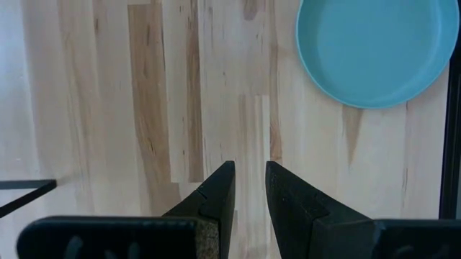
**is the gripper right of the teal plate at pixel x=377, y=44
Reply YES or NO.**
NO

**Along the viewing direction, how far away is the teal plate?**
Around 291 mm

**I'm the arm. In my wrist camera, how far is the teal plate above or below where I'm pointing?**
Up: 60 mm

